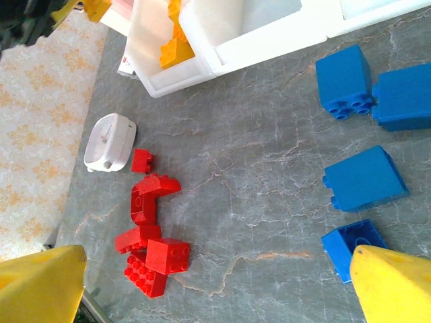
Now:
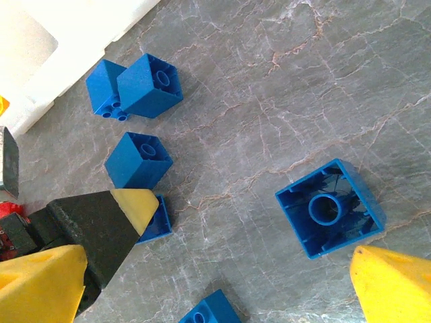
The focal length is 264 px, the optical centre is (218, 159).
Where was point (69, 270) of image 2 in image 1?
on the gripper
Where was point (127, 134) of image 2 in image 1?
[380, 148]
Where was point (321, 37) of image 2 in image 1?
out of view
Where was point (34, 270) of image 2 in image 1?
on the gripper
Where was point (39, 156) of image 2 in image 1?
[188, 115]
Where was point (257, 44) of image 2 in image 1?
out of view
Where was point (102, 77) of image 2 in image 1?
[350, 66]
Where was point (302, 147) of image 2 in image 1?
out of view
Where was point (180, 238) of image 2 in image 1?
hidden
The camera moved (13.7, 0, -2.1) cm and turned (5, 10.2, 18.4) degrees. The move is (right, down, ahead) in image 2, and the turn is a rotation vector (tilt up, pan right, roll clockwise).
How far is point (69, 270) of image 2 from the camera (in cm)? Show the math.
Same point in image 1: it moves with the camera, so can't triangulate
Depth ≈ 8.3 cm
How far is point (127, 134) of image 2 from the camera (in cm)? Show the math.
Same point in image 1: (380, 148)
Lens distortion: small
With the camera's turn undone = (380, 148) rotated by (-5, -10.2, -18.4) degrees = (314, 132)
Disparity in x = 314 - 127 = 187 px
Pixels from centre = 314 - 218 = 96 px
Depth = (focal length × move right - pixels from centre × move ahead) / disparity = (264 × 13.7 - 96 × (-2.1)) / 187 = (3616.8 - (-201.6)) / 187 = 3818.4 / 187 = 20.4 cm
